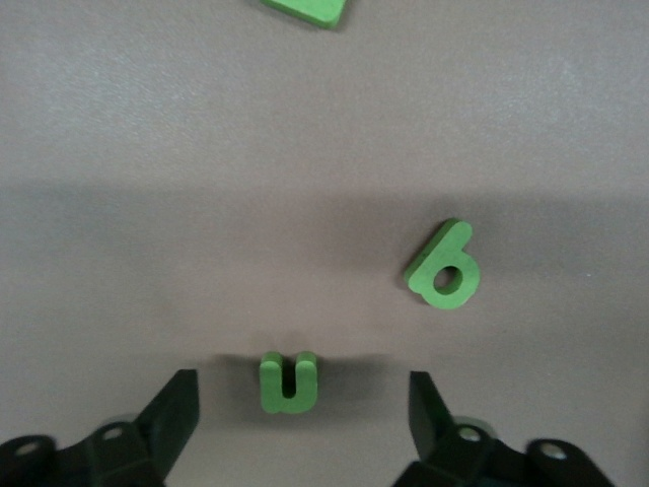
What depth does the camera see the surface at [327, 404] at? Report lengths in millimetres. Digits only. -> 170
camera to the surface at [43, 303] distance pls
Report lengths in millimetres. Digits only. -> 160
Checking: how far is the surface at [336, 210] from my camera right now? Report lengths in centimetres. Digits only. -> 15.1
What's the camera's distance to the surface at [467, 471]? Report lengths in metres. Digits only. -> 0.090
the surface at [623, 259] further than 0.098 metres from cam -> Yep
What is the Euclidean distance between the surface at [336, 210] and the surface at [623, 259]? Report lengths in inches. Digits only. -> 4.6
